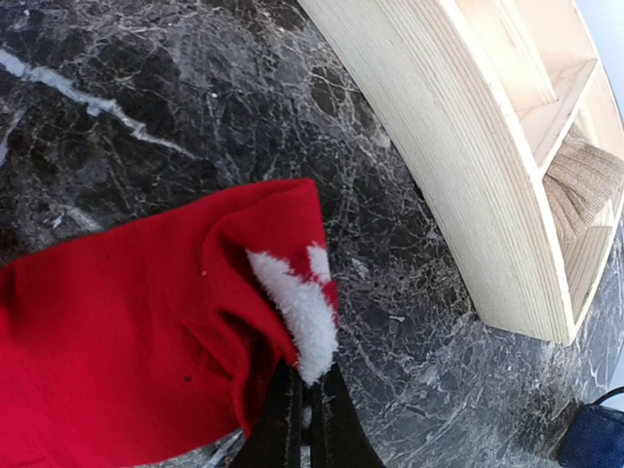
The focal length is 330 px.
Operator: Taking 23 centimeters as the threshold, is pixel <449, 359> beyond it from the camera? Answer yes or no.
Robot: No
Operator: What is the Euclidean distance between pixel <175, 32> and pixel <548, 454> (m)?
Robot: About 0.442 meters
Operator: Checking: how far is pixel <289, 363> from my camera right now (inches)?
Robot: About 2.9 inches
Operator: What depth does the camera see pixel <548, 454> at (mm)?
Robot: About 228 millimeters
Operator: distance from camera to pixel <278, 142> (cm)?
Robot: About 10.9 centimeters
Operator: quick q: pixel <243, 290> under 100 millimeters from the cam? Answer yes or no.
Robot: Yes
